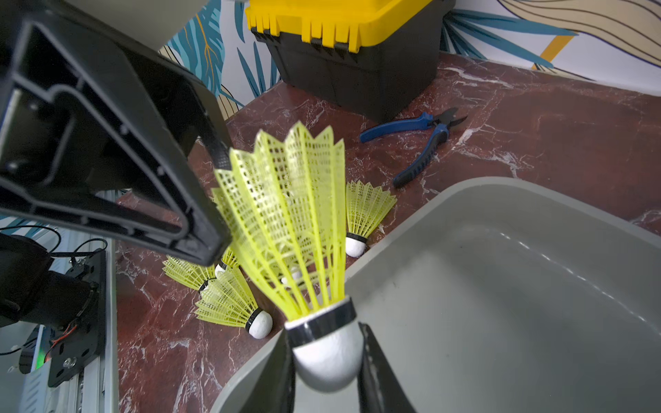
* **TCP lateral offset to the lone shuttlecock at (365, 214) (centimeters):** right by 4.4
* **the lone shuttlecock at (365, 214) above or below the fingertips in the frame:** above
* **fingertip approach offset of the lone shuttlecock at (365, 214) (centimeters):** 17.2
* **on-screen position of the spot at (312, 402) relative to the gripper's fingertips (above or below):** below
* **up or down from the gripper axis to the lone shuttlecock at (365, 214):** down
